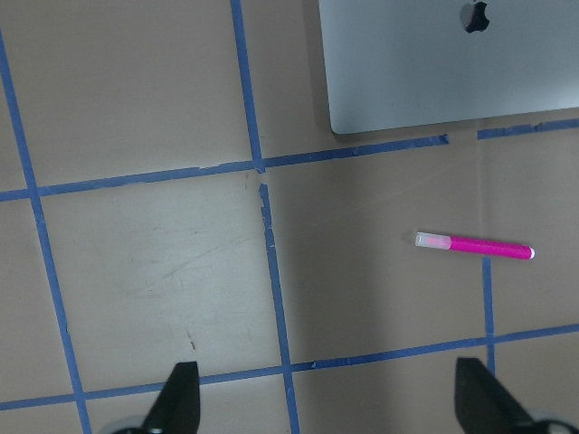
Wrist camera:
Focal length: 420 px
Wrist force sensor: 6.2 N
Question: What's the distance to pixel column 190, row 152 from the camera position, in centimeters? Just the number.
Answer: 44.2

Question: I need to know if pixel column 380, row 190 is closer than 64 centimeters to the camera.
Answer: yep

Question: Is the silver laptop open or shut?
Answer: Shut

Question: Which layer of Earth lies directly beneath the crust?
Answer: The mantle

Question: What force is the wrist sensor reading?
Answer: The wrist force sensor reads 6.2 N.

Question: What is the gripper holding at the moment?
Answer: Nothing

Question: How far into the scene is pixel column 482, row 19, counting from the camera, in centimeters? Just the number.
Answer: 42.3

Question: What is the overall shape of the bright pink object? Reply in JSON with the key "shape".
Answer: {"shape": "long thin cylinder"}

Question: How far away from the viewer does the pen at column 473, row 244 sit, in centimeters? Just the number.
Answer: 46.2

